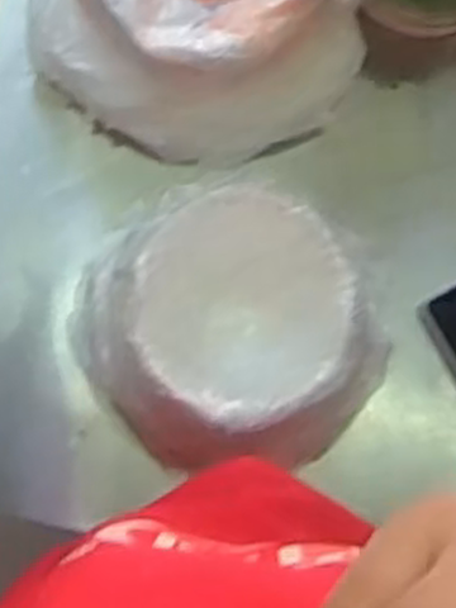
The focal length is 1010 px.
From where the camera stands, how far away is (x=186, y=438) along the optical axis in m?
0.692

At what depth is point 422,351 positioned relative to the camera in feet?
2.639

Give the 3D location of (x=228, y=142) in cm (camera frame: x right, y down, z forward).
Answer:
(0.0, -12.7, 78.8)

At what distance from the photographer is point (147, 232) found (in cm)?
70.3

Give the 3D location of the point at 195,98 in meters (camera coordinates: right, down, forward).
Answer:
(-0.025, -0.156, 0.751)

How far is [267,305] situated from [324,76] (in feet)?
0.620

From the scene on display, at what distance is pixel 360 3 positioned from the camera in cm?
84.1

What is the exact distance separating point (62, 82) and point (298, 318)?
26.8cm

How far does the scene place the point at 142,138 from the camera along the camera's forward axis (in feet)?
2.586

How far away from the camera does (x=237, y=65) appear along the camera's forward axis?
72.9cm

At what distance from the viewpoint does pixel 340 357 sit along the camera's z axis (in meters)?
0.691

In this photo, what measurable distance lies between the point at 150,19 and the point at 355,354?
284mm

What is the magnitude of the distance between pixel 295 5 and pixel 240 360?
26.3cm

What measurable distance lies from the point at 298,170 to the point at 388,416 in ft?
0.710

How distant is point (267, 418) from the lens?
67.2 cm

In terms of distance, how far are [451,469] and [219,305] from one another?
215 millimetres

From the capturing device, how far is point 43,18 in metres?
0.782

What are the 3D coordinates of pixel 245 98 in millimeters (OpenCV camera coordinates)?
(13, -157, 757)
